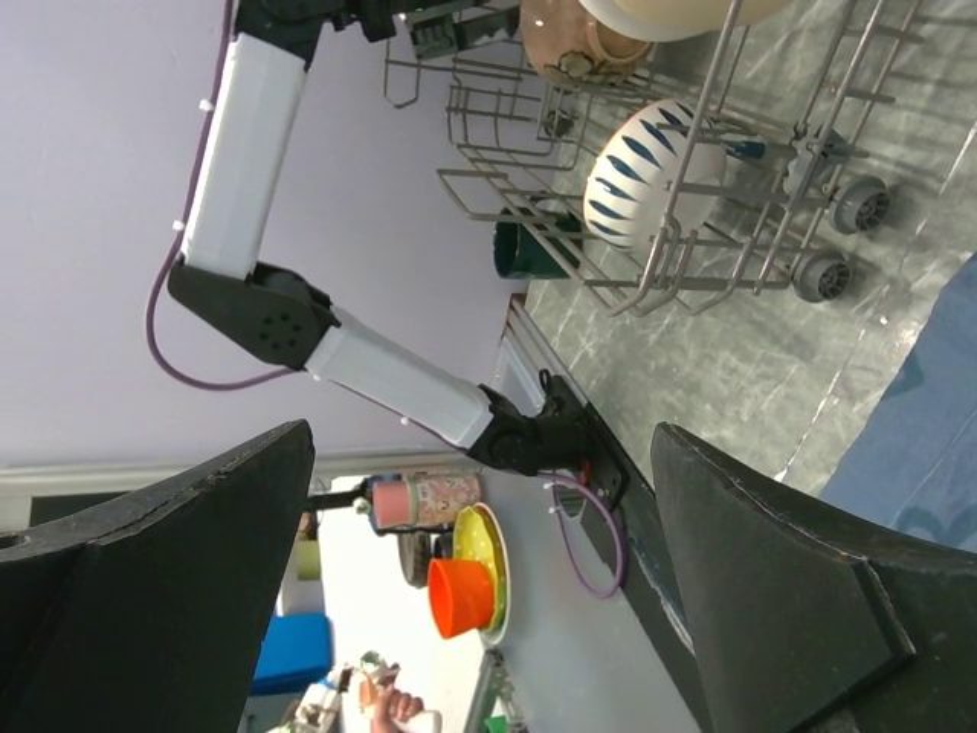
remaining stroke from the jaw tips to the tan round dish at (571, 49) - 44cm.
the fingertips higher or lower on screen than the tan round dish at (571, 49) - Lower.
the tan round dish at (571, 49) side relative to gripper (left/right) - Right.
